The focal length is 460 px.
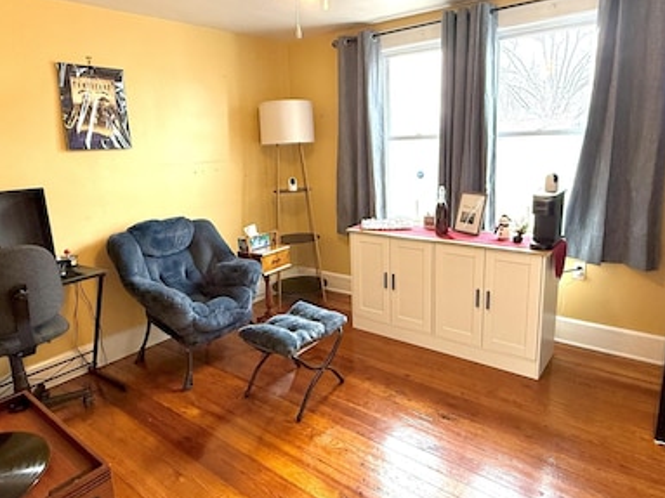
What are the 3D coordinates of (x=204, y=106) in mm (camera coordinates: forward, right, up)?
(3567, -1010, 1125)

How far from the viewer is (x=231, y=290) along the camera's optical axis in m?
3.18

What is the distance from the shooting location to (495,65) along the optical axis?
3.02m

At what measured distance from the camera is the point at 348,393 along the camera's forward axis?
106 inches

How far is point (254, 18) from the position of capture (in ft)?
10.7

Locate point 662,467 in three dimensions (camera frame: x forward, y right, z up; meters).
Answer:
(2.02, 1.42, -0.94)

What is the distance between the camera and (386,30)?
11.5ft

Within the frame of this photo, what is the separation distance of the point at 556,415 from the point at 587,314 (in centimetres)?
93

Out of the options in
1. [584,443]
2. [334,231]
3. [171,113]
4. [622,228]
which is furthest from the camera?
[334,231]

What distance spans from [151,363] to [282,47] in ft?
9.51

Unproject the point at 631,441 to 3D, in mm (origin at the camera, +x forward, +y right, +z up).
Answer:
(2185, 1394, -895)

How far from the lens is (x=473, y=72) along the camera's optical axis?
3052 mm

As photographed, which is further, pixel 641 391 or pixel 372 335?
pixel 372 335

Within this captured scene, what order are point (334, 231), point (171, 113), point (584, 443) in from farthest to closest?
point (334, 231), point (171, 113), point (584, 443)

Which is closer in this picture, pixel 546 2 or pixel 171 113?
pixel 546 2

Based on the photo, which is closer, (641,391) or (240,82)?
(641,391)

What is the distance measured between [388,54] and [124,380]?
3.03m

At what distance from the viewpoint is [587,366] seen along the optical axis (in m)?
2.84

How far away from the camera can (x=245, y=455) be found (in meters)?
2.19

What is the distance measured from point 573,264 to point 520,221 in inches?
17.2

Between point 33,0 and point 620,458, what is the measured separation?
387 centimetres

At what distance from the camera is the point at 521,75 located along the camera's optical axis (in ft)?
9.94

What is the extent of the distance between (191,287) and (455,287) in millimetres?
1829
